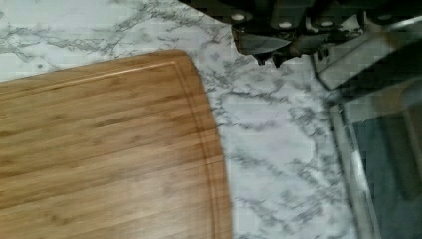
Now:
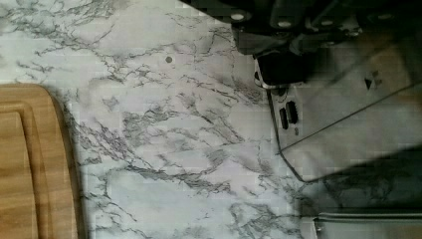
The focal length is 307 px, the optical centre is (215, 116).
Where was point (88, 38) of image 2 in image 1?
[194, 18]
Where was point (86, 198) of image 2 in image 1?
[211, 110]
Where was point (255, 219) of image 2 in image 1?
[303, 115]
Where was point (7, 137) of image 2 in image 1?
[169, 79]
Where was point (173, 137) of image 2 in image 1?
[253, 73]
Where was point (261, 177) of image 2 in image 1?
[305, 92]
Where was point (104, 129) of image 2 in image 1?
[214, 72]
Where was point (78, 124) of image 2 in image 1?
[200, 70]
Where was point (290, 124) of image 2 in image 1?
[323, 59]
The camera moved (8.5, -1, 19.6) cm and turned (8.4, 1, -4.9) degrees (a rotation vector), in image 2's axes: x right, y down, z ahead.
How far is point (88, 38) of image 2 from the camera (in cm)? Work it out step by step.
Same point in image 1: (194, 18)
Lens distortion: small
With the camera's turn undone = (194, 18) rotated by (-8.4, -1, 4.9) degrees = (196, 64)
Parallax in x = 196 - 88 = 108 px
Pixels from centre = 196 - 215 = -19 px
Depth = (focal length * move right - pixels from centre * move ahead) / parallax = (307 * 8.5 - (-19) * 19.6) / 108 = (2609.5 - (-372.4)) / 108 = 2981.9 / 108 = 27.6 cm
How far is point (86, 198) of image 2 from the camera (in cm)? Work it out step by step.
Same point in image 1: (211, 110)
Lens distortion: small
With the camera's turn undone = (211, 110) rotated by (-8.4, -1, 4.9) degrees = (204, 155)
Parallax in x = 204 - 86 = 118 px
Pixels from centre = 204 - 215 = -11 px
Depth = (focal length * move right - pixels from centre * move ahead) / parallax = (307 * 8.5 - (-11) * 19.6) / 118 = (2609.5 - (-215.6)) / 118 = 2825.1 / 118 = 23.9 cm
